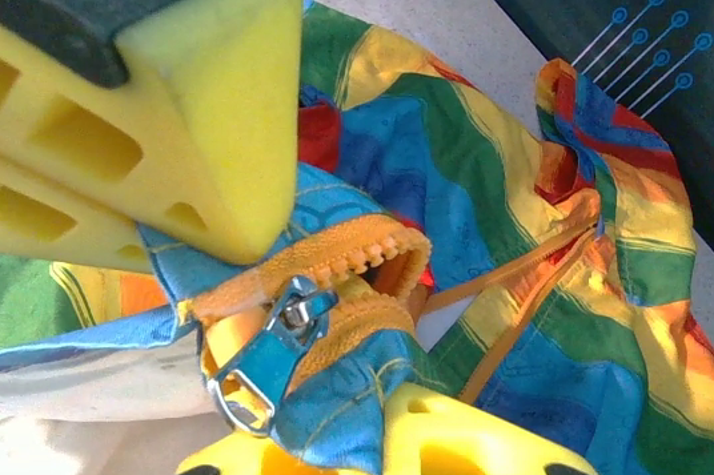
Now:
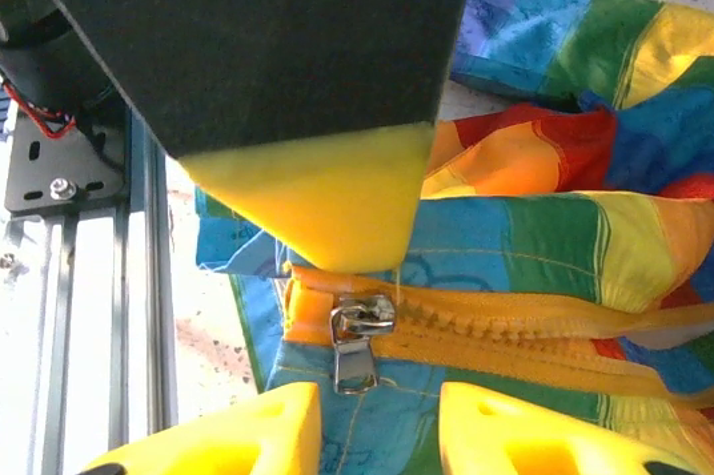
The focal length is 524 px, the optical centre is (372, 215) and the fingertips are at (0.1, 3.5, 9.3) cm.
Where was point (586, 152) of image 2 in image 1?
[317, 148]
